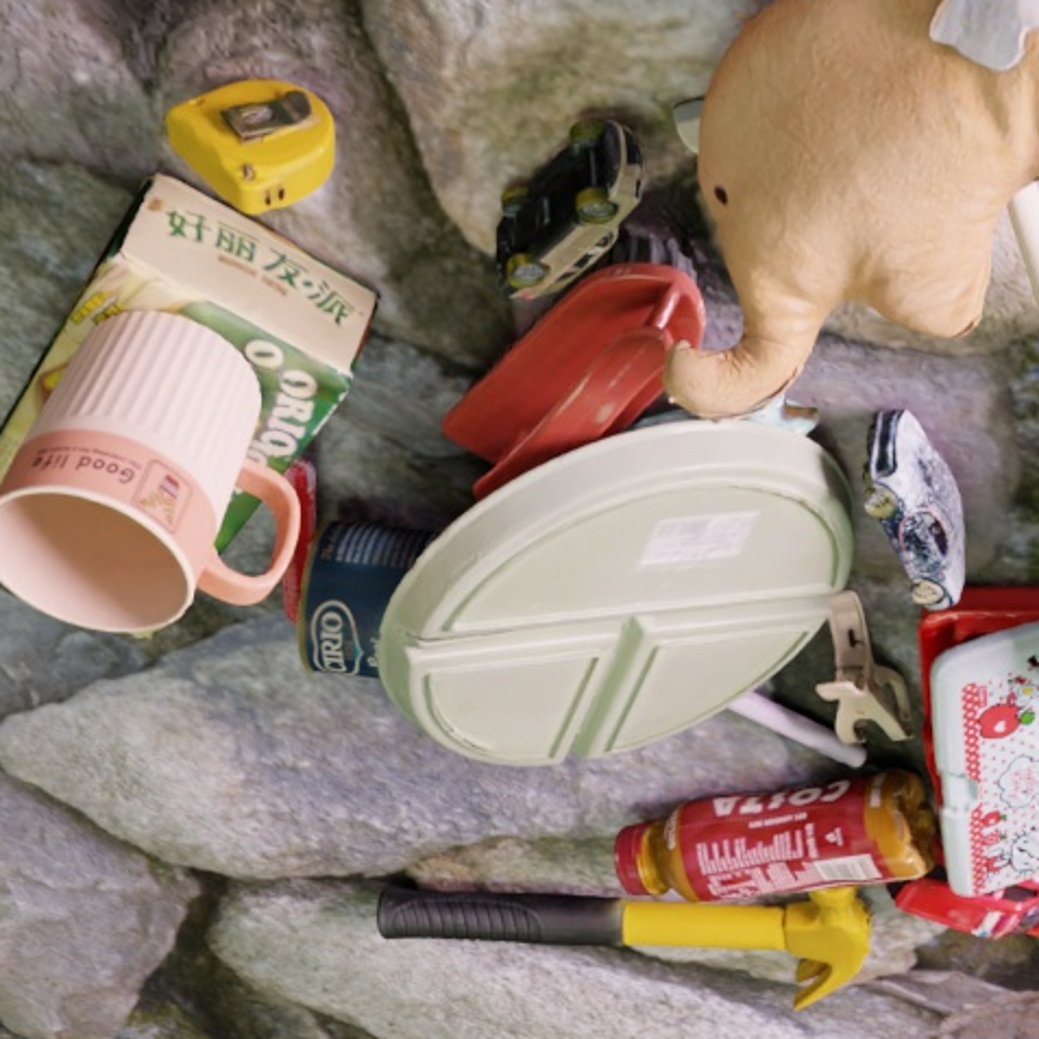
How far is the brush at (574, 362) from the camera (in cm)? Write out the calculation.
Edges: (693, 271), (475, 493)
True size across the line of sight ≈ 13.3 cm
Apparent size = √((693 − 475)² + (493 − 271)²) = 311 px
Focal length ≈ 2000 px
Depth = focal length × true size ÷ apparent size = 2000 × 13.3 ÷ 311 = 85.5 cm
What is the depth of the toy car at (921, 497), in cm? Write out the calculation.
Edges: (873, 418), (963, 589)
True size across the line of sight ≈ 8.7 cm
Apparent size = √((963 − 873)² + (589 − 418)²) = 193 px
Depth = focal length × true size ÷ apparent size = 2000 × 8.7 ÷ 193 = 90.2 cm
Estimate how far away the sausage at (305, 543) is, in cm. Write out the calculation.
Edges: (302, 458), (297, 622)
True size across the line of sight ≈ 8.1 cm
Apparent size = √((302 − 297)² + (622 − 458)²) = 164 px
Depth = focal length × true size ÷ apparent size = 2000 × 8.1 ÷ 164 = 98.8 cm
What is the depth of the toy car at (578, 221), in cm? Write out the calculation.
Edges: (500, 280), (641, 151)
True size across the line of sight ≈ 7.7 cm
Apparent size = √((641 − 500)² + (280 − 151)²) = 191 px
Depth = focal length × true size ÷ apparent size = 2000 × 7.7 ÷ 191 = 80.6 cm
